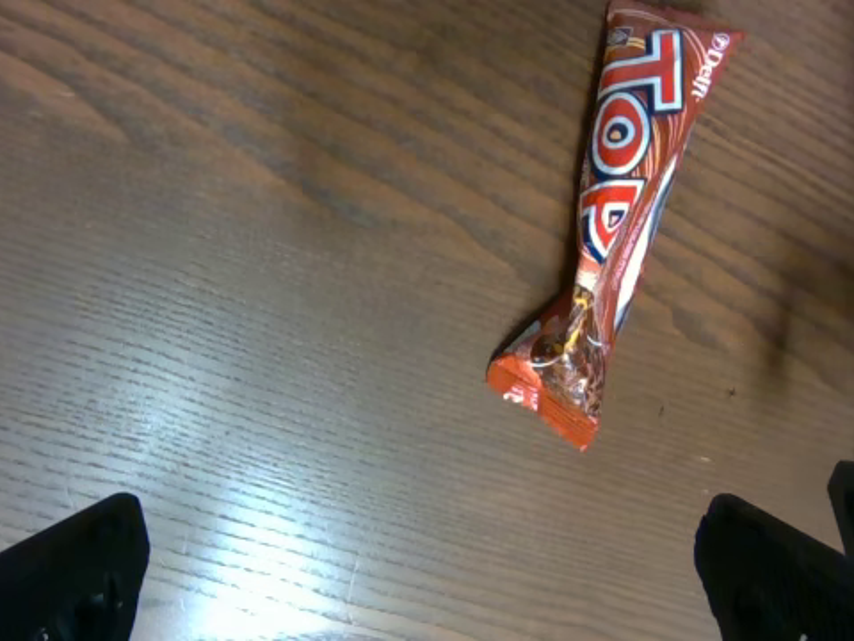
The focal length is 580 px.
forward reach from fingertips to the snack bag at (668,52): 17 cm
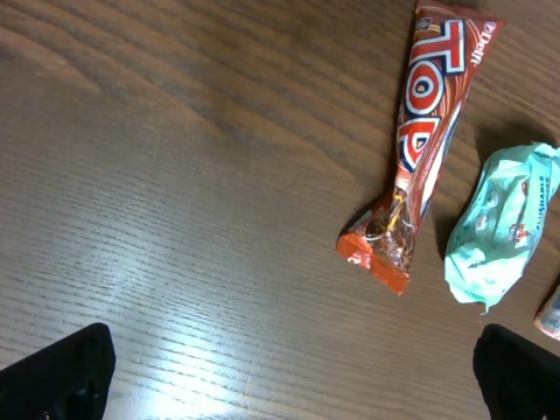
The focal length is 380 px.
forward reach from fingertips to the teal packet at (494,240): 14 cm
